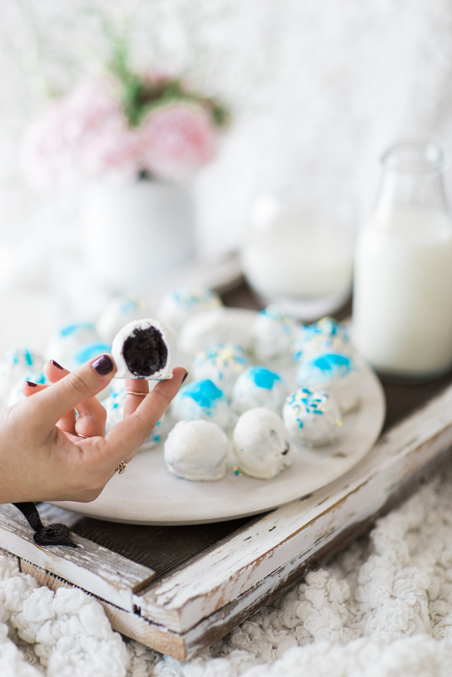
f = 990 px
Q: Which sits further from the lens, the glass jar at pixel (x=298, y=257) or the white flower vase?
A: white flower vase
Q: Which of point (x=407, y=213) or the blurred floral arrangement is the shorter distance from the camera?
A: point (x=407, y=213)
Q: Depth of the round white ceramic plate from the viewer (inches)?
A: 23.2
Q: How far away does the white cookie ball at pixel (x=217, y=329) sit from the point where this was shot (inches)?
A: 27.6
Q: checking depth order, point (x=428, y=132) or point (x=408, y=241) nearer the camera?
A: point (x=408, y=241)
Q: Find the distance between point (x=62, y=125) and the camera. I need it in inches.
A: 34.7
Q: need distance the white flower vase at pixel (x=136, y=232) to the glass jar at pixel (x=298, y=257)
I need it in inches.
A: 7.9
